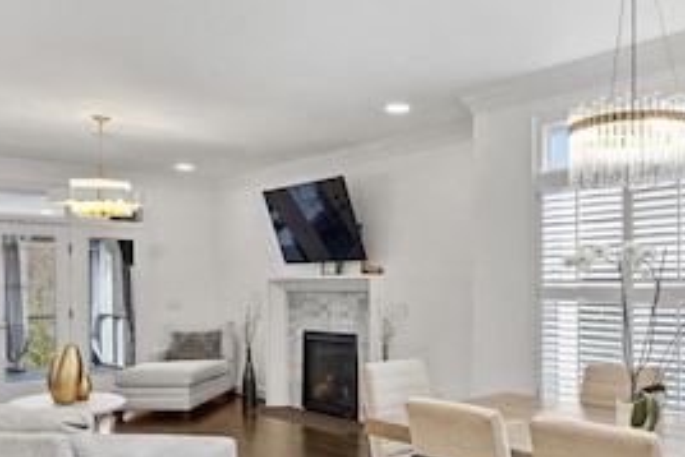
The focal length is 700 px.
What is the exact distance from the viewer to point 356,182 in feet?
22.7

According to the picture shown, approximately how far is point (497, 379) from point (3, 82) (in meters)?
3.71

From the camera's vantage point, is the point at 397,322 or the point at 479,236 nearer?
the point at 479,236

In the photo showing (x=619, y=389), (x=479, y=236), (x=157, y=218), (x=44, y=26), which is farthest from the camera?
(x=157, y=218)

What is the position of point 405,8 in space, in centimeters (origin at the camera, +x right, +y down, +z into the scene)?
(33, -103, 344)

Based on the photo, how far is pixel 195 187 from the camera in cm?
914

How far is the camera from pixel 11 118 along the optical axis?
5.96 m

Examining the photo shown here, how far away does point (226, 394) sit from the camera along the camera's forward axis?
27.1 feet

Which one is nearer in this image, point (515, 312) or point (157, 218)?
point (515, 312)

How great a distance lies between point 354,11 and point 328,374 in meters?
4.53

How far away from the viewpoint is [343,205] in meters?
6.70

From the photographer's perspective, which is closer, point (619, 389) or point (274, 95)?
point (619, 389)

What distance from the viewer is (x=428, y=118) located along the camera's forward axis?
559cm

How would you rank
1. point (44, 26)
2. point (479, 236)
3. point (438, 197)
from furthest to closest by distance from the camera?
point (438, 197)
point (479, 236)
point (44, 26)

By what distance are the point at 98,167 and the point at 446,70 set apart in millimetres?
5030

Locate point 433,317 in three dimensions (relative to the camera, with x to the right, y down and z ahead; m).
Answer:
(0.82, 0.79, 6.01)

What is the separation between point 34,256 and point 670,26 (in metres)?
6.82

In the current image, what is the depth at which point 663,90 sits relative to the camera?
12.6 ft

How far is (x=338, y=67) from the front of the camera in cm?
436

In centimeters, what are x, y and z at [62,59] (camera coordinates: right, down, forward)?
(-154, -93, 442)

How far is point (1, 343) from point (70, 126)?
9.29 ft

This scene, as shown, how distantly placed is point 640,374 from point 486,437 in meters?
1.02

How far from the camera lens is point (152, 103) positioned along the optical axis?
536 cm
